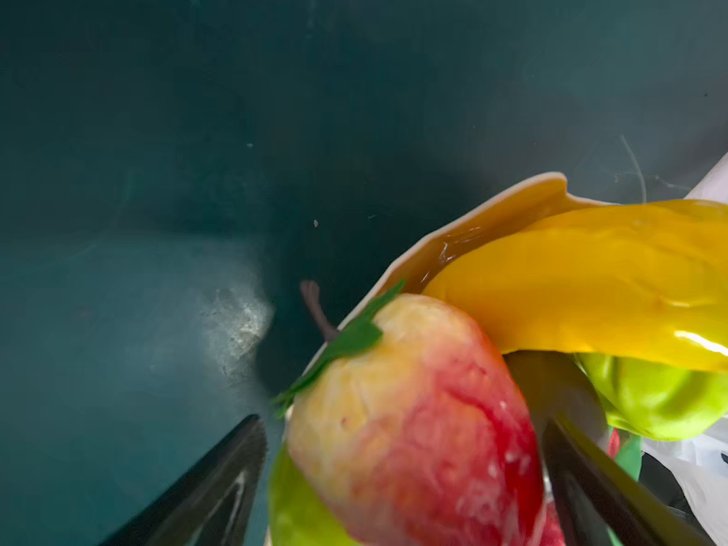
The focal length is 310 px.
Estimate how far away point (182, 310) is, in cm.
13.3
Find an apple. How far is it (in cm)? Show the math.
Position in the image: (396, 376)
Edge pixels: (338, 520), (512, 378)
Apparent size = sqrt((512 - 338)^2 + (520 - 378)^2) = 225 px
Physical size: about 5.1 cm
Distance from the camera = focal length * physical size / apparent size = 310 * 5.1 / 225 = 7.0 cm
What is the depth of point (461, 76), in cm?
15.2
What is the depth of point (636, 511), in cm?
6.1
